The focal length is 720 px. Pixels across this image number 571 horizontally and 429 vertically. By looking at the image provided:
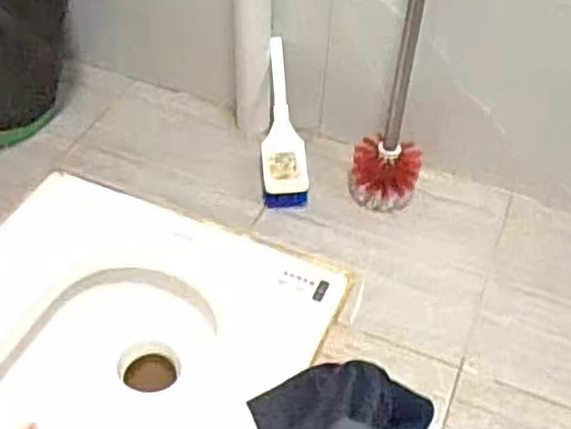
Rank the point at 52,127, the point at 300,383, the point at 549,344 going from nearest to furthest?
the point at 300,383 → the point at 549,344 → the point at 52,127

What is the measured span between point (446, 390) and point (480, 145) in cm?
33.1

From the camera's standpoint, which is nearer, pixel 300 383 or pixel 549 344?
pixel 300 383

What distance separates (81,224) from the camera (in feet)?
2.906

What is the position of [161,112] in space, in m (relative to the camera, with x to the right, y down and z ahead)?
(-0.180, -0.148, 1.049)

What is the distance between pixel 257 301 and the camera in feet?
2.814

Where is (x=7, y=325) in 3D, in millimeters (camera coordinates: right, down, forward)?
(-324, 128, 839)

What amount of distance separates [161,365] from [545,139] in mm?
583

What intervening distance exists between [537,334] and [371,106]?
0.361 m

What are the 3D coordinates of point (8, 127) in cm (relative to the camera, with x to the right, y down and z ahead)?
(-37.4, -11.7, 97.4)

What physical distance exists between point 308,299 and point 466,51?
0.358 m

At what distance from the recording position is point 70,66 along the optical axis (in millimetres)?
1084

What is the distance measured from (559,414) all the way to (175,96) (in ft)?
2.184

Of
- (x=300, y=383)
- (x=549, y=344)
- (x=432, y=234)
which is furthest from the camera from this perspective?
(x=432, y=234)

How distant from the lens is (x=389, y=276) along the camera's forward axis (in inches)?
34.91

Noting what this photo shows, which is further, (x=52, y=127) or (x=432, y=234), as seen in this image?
(x=52, y=127)

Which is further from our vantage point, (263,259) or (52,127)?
(52,127)

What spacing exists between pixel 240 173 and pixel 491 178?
1.083 ft

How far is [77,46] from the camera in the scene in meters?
1.085

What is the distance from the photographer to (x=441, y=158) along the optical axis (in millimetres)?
954

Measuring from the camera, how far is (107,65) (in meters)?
1.109

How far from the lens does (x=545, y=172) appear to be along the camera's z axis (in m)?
0.923

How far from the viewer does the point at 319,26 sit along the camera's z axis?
0.928 m
